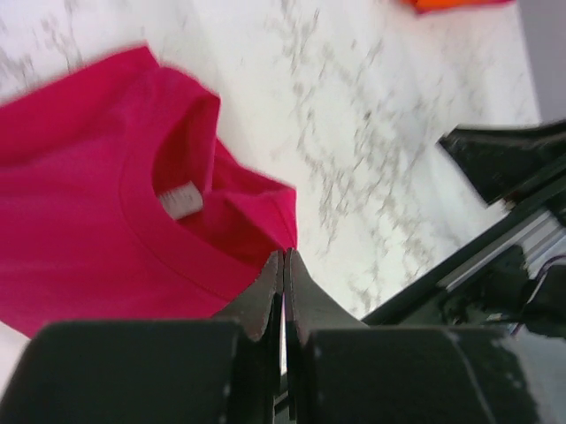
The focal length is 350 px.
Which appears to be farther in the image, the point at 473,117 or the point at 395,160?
the point at 473,117

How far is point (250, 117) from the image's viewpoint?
1.162ft

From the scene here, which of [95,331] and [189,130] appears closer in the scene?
[95,331]

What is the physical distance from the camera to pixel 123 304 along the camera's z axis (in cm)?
28.0

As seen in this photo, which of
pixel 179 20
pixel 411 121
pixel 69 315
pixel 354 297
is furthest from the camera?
pixel 411 121

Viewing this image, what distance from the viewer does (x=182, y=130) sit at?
0.301m

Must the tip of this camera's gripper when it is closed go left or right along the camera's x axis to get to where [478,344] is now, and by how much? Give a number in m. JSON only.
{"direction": "right", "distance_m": 0.020}

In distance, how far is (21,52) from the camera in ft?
0.880

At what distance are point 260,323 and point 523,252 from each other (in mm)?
628

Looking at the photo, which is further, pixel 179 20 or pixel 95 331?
pixel 179 20

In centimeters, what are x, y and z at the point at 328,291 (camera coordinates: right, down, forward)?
(4.7, 9.1, 40.4)

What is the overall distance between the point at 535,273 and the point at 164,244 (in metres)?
0.616

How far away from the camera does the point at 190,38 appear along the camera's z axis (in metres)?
0.325

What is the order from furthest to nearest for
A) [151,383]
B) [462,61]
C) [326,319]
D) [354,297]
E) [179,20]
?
1. [462,61]
2. [354,297]
3. [179,20]
4. [326,319]
5. [151,383]

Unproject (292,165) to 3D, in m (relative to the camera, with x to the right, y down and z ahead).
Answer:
(0.005, -0.052, 0.377)

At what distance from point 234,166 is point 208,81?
3.61 inches

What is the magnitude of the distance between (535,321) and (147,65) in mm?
516

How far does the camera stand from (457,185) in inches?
19.57

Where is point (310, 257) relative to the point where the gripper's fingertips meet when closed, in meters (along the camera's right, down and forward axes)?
(0.027, 0.031, 0.242)

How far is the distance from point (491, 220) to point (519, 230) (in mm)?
75

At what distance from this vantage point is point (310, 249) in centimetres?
39.1

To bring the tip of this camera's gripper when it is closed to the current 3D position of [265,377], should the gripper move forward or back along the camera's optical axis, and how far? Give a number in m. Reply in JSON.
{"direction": "back", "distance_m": 0.097}

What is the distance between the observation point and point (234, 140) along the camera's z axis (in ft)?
1.140

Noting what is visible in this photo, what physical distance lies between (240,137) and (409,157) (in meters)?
0.230

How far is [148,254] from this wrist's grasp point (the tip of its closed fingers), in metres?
0.177

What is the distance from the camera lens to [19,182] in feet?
0.826

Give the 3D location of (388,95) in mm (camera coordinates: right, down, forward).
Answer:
(127, -148, 434)
